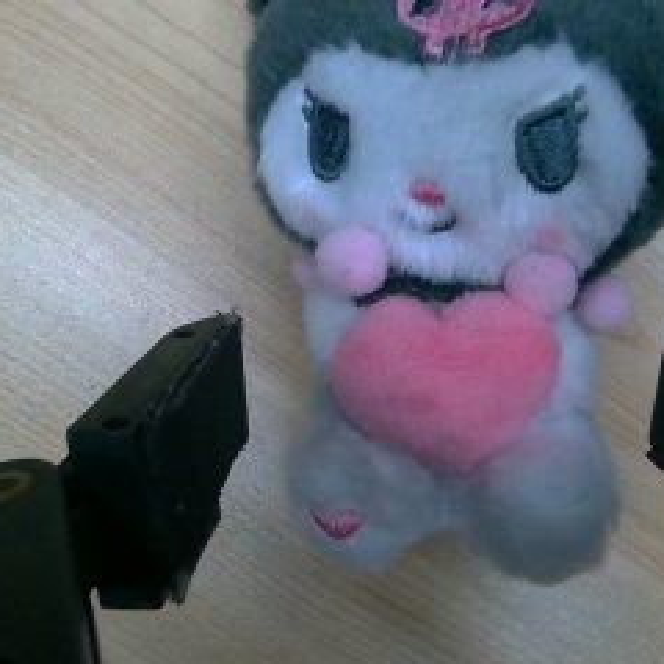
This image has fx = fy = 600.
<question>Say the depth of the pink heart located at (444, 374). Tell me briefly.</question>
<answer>Depth: 0.079 meters.</answer>
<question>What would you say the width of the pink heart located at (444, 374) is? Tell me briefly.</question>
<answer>0.027 meters</answer>
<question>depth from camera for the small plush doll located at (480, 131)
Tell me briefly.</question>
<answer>The camera is 0.078 meters from the small plush doll located at (480, 131).</answer>
